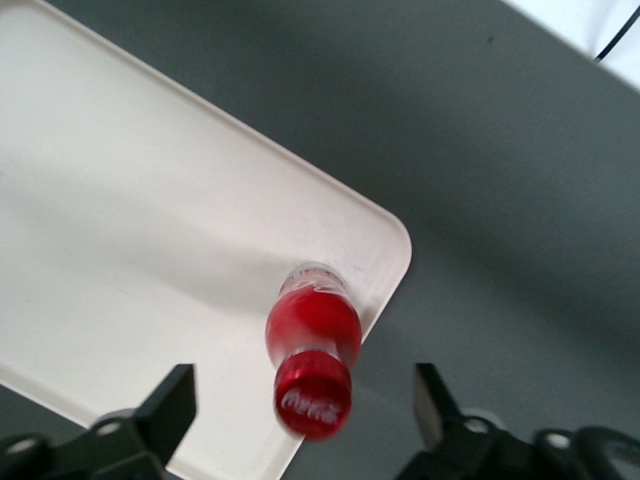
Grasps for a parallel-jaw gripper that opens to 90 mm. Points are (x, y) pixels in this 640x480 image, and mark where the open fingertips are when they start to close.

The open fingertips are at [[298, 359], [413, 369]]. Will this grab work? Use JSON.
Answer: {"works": false, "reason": "finger_hits_object"}

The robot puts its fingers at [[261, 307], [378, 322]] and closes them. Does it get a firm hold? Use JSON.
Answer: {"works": false, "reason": "slips"}

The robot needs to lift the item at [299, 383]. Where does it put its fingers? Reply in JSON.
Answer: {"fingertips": [[253, 376], [367, 365]]}

